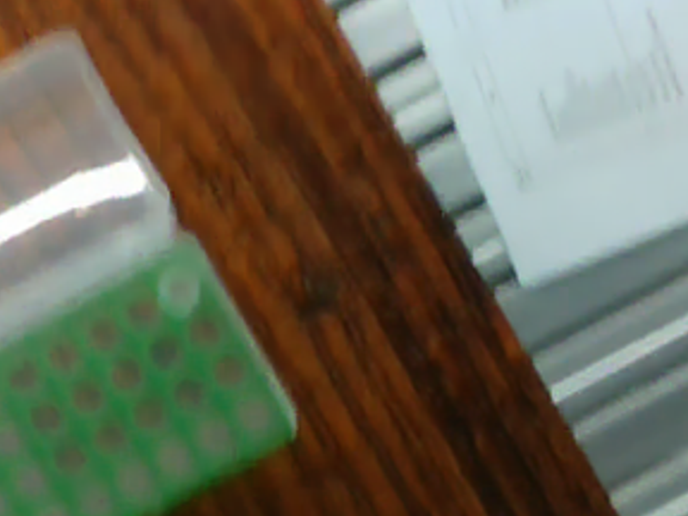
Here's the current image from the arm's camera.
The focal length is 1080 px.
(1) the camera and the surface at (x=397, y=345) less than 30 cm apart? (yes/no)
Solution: No
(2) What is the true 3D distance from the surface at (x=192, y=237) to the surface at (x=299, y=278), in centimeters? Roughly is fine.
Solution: 6 cm
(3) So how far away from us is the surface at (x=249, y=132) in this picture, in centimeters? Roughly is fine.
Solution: 52 cm
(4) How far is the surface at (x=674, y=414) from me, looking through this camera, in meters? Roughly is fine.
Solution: 0.56 m
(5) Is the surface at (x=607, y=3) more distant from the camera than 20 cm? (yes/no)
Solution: Yes
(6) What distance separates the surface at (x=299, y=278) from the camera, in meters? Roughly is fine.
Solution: 0.53 m
